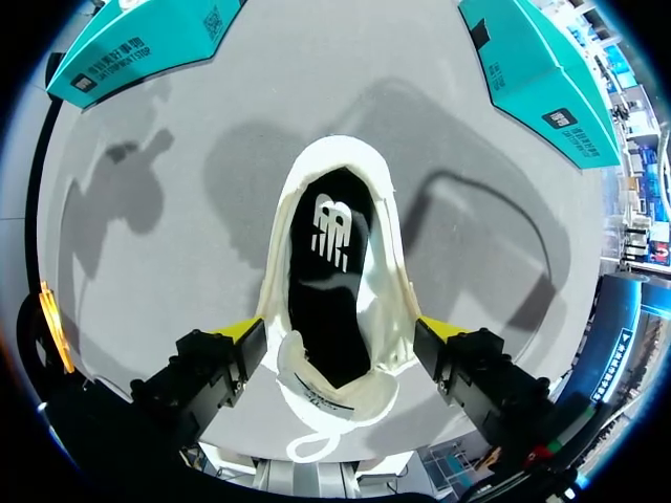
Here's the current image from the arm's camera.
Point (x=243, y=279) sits 21.0 cm from the camera.
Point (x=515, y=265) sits 24.8 cm from the camera.
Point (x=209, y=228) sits 20.2 cm from the camera.
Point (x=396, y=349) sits 12.4 cm from the camera.
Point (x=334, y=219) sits 17.0 cm from the camera.
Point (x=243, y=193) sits 20.4 cm from the camera.
